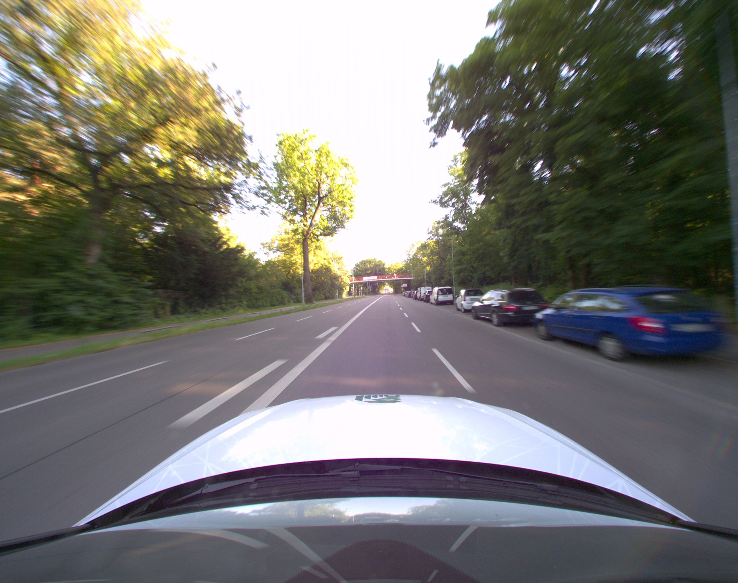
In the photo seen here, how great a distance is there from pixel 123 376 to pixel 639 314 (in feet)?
32.7

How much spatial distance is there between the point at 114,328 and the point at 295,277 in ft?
99.2

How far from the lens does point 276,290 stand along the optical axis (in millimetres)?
34314

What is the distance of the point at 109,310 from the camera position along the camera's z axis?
12.3 meters

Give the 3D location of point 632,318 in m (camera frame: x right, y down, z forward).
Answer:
(5.02, 0.55, 5.37)

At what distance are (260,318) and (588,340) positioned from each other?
54.3 feet

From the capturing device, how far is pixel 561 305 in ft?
25.0

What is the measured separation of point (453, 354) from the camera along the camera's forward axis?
6.47 metres

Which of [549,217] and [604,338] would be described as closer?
[604,338]

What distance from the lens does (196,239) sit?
1753cm

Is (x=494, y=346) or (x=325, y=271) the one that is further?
(x=325, y=271)

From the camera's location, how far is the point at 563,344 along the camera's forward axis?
7.41 meters

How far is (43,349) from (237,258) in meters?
13.7

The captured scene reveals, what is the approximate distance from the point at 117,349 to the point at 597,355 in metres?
12.6

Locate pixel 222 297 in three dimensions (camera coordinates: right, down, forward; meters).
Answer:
(-12.40, 0.57, 22.63)

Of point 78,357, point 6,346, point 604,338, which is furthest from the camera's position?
point 6,346

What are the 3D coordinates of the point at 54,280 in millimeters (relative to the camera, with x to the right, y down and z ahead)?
(-12755, -361, 11025)

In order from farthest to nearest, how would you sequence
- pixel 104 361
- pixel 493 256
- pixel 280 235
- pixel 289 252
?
pixel 280 235
pixel 289 252
pixel 493 256
pixel 104 361

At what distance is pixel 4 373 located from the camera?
5768 millimetres

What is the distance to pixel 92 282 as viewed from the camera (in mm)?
12059

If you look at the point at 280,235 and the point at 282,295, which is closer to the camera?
the point at 282,295

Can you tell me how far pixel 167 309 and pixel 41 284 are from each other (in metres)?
6.46

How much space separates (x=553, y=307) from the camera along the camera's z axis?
758 cm
